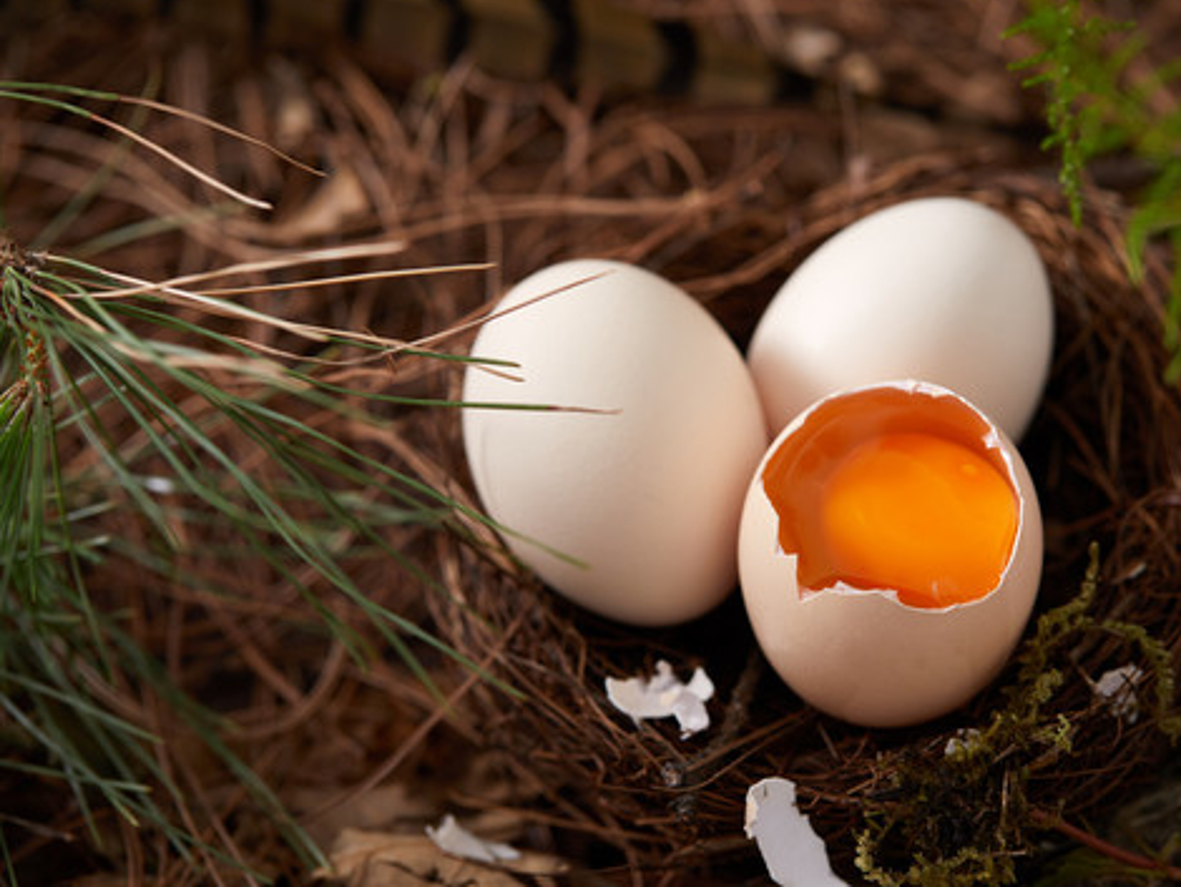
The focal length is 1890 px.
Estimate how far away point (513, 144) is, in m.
0.364
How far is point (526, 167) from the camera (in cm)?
36.4
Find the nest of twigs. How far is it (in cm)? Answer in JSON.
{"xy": [1089, 493], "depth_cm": 29.4}
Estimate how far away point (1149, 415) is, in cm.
29.3
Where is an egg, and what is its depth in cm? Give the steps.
Location: (614, 438)
Edge pixels: (561, 265), (669, 621)
Span in pixels = sqrt((669 - 561)^2 + (621 - 265)^2) = 372 px
Real span ≈ 5.2 cm
Depth = focal length * real span / span in pixels = 1890 * 5.2 / 372 = 26.4 cm
